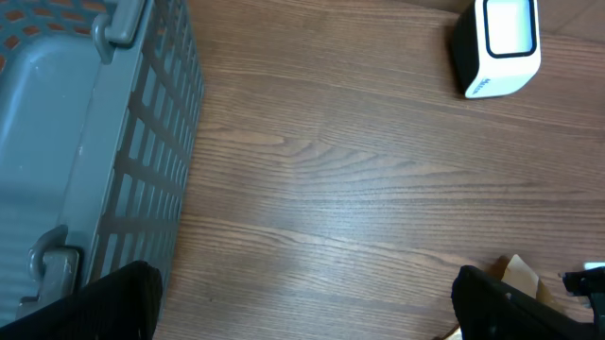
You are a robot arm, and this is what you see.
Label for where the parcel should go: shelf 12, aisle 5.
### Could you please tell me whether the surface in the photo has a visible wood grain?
Yes, the surface has a visible wood grain.

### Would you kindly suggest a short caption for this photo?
A plastic basket on a wooden surface

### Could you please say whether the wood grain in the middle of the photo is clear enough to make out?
Yes, the wood grain in the middle is clear enough to make out.

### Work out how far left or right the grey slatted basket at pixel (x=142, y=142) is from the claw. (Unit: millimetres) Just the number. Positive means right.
-107

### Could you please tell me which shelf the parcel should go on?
The parcel should go on shelf 12.

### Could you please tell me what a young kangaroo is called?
A joey

